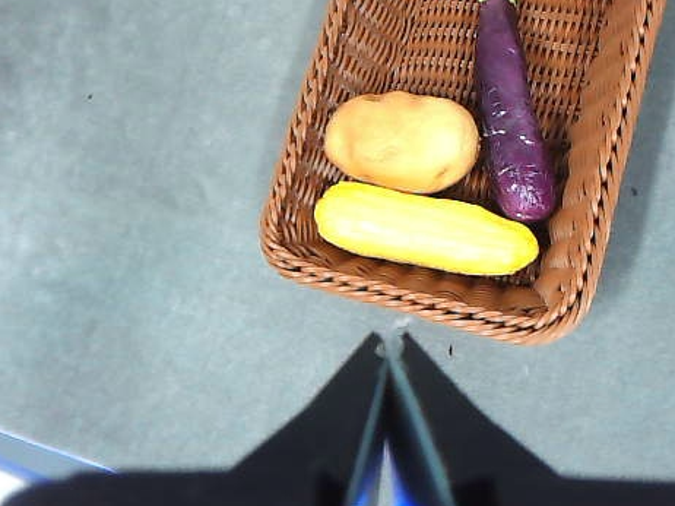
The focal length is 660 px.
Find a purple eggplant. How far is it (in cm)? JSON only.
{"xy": [512, 116], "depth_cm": 37.3}
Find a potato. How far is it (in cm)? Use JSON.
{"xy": [403, 141], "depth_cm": 36.7}
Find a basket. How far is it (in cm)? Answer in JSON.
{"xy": [607, 104], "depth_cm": 36.6}
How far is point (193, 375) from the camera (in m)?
0.440
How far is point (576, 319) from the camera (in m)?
0.333
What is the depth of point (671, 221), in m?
0.395
